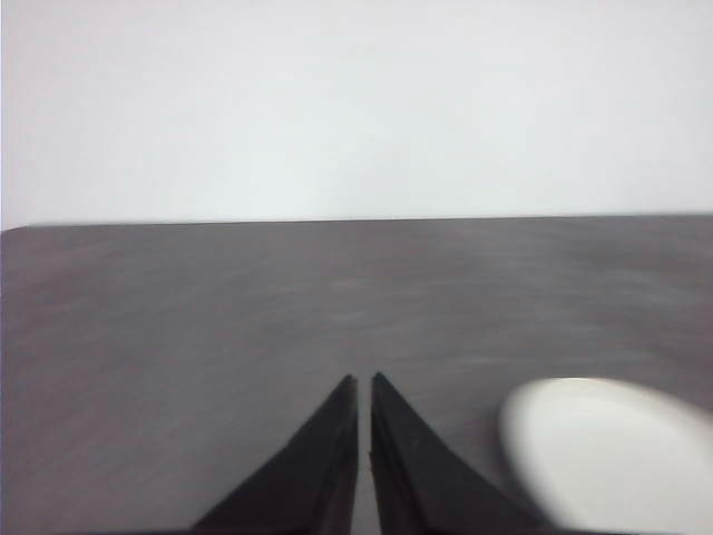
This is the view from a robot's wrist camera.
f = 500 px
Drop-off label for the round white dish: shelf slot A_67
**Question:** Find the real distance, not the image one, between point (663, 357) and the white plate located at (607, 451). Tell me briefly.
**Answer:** Somewhere around 18.6 cm.

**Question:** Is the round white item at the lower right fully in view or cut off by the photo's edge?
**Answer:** Cut off by the edge

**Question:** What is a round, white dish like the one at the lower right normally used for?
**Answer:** It is normally used for serving or holding food.

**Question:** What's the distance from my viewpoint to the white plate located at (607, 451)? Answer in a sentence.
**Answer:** I'd estimate 40.7 cm.

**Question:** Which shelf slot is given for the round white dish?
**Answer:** A_67

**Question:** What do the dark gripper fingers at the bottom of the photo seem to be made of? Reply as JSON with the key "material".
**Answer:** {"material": "plastic"}

